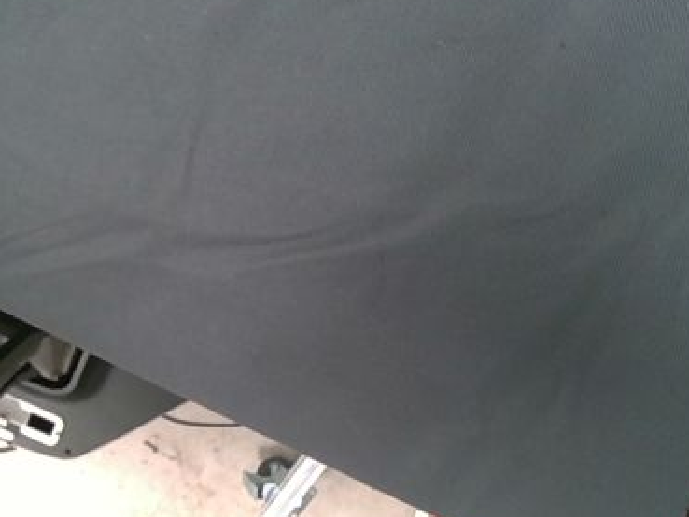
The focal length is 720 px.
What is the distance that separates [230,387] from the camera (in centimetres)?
27.3

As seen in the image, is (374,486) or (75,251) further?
(374,486)

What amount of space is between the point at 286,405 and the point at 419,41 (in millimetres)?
140

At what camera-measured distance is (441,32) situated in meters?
0.23

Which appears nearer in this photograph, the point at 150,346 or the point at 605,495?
the point at 150,346

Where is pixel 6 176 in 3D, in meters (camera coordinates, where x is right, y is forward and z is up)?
(-0.118, 0.242, 0.029)

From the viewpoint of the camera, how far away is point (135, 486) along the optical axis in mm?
1240

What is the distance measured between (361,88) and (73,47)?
9.3 centimetres

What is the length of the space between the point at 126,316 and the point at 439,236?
0.12 metres

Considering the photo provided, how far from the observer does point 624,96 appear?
235mm

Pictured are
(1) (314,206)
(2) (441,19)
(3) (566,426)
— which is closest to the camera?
(2) (441,19)

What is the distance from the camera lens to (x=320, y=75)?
9.19 inches

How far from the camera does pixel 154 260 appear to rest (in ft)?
0.83

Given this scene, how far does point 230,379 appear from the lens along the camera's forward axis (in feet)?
0.89

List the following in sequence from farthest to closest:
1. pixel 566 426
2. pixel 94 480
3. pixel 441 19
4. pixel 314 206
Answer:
pixel 94 480 → pixel 566 426 → pixel 314 206 → pixel 441 19

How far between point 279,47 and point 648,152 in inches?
4.81

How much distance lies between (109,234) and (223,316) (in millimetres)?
51

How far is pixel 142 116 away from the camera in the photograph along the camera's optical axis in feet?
0.78

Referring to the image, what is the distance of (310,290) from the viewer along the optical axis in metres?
0.26

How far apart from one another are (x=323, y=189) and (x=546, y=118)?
0.07 m

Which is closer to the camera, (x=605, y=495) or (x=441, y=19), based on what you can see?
(x=441, y=19)

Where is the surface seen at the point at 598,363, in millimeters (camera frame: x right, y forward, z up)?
(92, 269, -39)

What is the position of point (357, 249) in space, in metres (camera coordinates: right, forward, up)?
(0.004, 0.254, 0.003)
